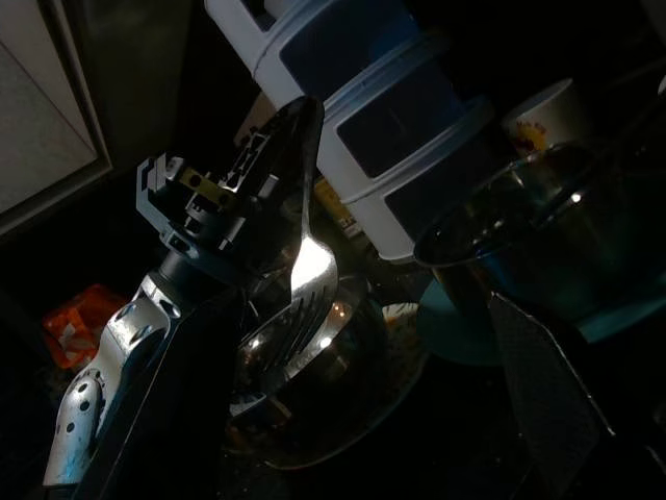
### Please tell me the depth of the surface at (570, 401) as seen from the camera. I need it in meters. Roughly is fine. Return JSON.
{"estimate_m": 0.07}

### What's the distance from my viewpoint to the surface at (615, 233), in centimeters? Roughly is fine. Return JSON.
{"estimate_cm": 24}

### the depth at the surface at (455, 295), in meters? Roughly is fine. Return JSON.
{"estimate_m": 0.30}

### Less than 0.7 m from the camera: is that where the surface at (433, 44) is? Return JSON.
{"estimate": true}

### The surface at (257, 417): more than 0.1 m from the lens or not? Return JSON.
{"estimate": true}

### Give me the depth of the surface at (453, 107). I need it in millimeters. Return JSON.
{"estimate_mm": 513}

